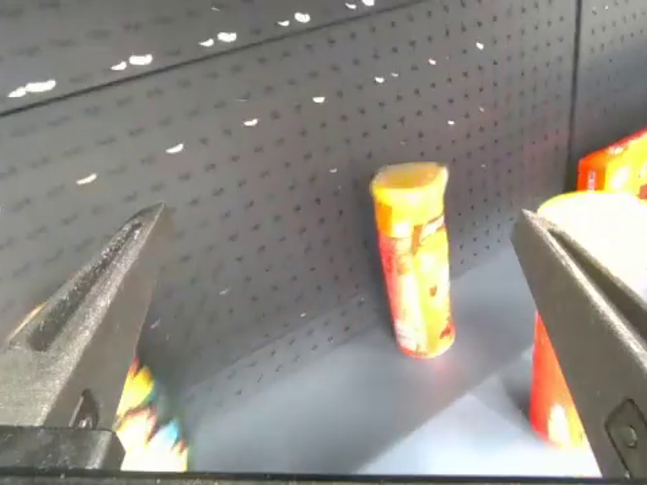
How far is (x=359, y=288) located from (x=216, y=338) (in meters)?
0.182

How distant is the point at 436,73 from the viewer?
1.652ft

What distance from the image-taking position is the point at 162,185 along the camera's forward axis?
0.383 m

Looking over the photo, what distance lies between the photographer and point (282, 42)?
0.402 m

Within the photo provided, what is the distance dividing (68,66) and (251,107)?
15.0 centimetres

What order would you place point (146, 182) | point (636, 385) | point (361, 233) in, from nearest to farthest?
point (636, 385) < point (146, 182) < point (361, 233)

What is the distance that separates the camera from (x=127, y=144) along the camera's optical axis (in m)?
0.359

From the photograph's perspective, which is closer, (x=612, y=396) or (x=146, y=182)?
(x=612, y=396)

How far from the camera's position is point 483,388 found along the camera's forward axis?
1.481 feet

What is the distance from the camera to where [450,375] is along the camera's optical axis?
18.79 inches

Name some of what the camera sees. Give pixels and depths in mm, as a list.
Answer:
- back can [414, 263]: 456 mm

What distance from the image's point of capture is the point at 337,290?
0.521 meters

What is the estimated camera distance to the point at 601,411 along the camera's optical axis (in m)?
0.086

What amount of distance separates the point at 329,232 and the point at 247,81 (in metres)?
0.181

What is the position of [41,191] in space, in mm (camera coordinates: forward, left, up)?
(335, 221, 40)

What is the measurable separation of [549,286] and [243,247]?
362 mm

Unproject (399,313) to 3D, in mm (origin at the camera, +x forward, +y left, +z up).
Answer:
(493, -84, -79)

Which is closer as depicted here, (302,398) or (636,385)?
(636,385)
